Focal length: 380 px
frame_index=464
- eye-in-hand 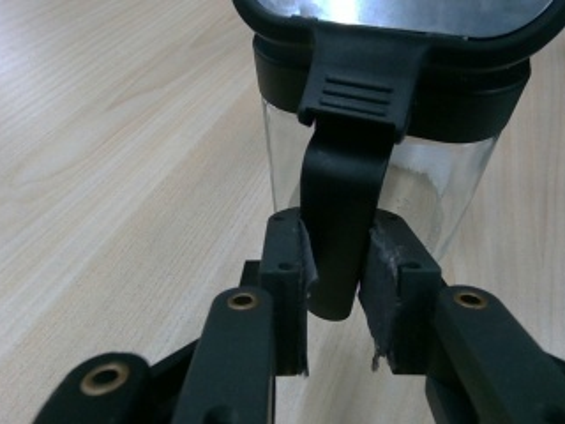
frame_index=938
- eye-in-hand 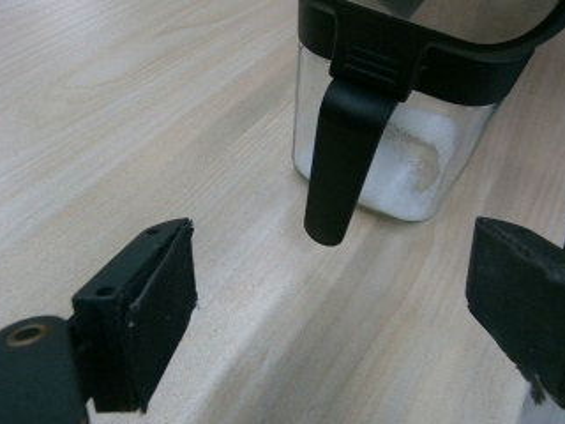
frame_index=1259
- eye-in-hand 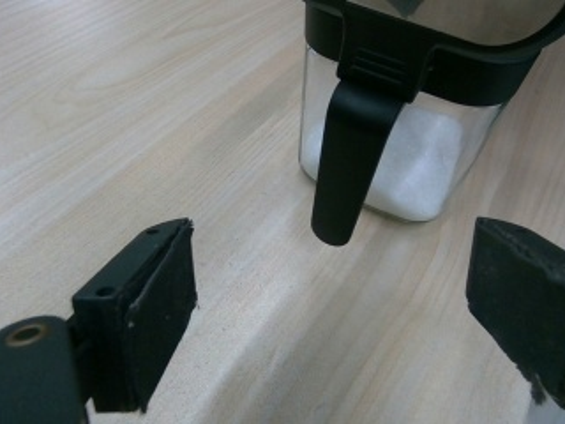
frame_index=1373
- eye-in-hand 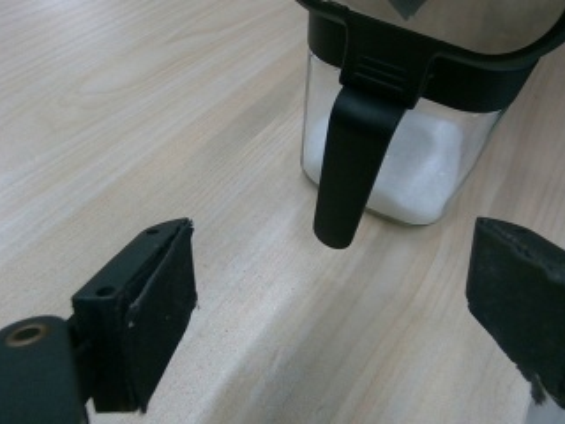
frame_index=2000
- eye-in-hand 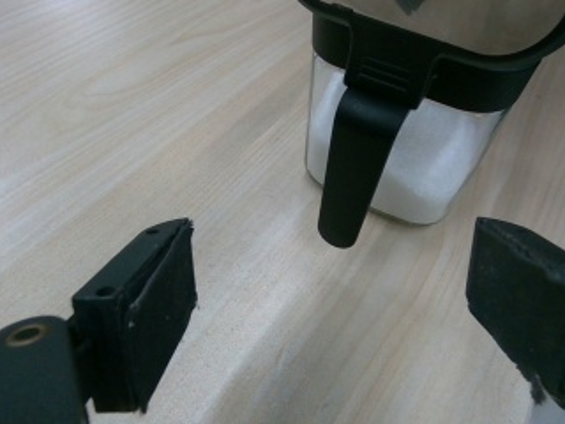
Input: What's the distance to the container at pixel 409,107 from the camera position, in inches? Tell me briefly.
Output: Estimated at 4.3 inches.
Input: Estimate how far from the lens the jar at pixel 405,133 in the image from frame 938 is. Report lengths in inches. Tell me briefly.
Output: It's about 5.3 inches away.
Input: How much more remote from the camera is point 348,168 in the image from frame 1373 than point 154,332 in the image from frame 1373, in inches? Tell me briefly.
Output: Roughly 1.7 inches farther from the camera.
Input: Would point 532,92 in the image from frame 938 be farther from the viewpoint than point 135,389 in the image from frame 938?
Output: Yes
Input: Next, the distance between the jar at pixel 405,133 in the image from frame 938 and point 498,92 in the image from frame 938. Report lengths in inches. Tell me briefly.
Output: They're about 1.3 inches apart.
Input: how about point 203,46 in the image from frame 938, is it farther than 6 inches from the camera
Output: Yes
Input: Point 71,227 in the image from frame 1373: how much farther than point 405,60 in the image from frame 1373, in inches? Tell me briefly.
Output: Looks like 2.7 inches.
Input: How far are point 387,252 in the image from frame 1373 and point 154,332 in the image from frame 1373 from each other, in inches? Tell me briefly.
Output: About 4.5 inches, straight-line.
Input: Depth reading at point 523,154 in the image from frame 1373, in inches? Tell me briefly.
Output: Depth: 8.0 inches.
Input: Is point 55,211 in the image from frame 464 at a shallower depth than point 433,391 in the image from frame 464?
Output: No
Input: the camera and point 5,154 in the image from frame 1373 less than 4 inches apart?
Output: No
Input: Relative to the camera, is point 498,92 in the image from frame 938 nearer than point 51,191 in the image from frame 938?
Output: Yes
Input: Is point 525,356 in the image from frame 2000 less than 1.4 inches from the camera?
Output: No
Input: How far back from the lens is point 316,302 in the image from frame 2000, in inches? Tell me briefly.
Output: It's 6.0 inches away.
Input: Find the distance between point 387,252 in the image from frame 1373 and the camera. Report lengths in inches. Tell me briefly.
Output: It's about 6.5 inches away.
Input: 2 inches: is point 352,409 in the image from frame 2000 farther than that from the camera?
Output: Yes
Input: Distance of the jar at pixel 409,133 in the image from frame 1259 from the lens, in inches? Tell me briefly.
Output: Around 5.4 inches.
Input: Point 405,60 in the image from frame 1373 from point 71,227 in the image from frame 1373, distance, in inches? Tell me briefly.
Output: roughly 5.9 inches
